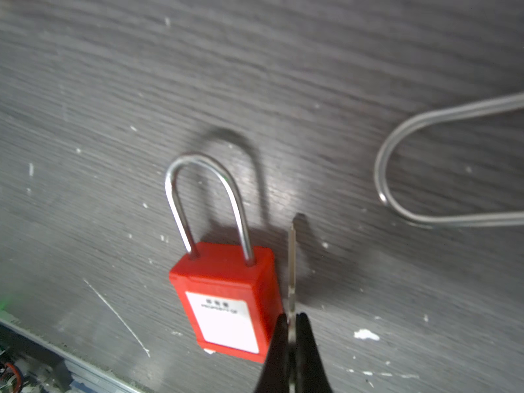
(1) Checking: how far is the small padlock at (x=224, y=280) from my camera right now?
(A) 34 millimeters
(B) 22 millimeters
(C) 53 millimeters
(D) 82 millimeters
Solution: D
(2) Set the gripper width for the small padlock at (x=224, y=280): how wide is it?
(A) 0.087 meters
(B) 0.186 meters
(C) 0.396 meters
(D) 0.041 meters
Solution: D
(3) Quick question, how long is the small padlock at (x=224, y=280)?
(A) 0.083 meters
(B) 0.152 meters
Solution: A
